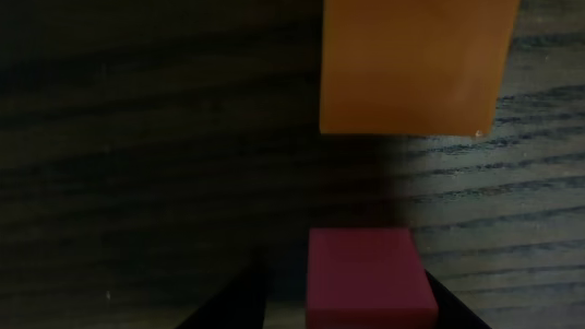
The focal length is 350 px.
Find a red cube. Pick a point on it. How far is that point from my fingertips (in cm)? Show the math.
Where the fingertips would meet: at (332, 286), depth ≈ 9.7 cm
Red cube: at (371, 301), depth ≈ 7.0 cm
Forward = object depth - fingertip depth = 7.0 - 9.7 = -2.7 cm
Right of the fingertips ≈ 0.8 cm
Down from the fingertips ≈ -0.7 cm
Distance = sqrt(forward^2 + right^2 + down^2) = sqrt((-2.7)^2 + 0.8^2 + (-0.7)^2) = 2.9 cm
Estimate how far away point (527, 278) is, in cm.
9.9
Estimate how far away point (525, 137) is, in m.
0.082
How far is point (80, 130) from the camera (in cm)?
7.8
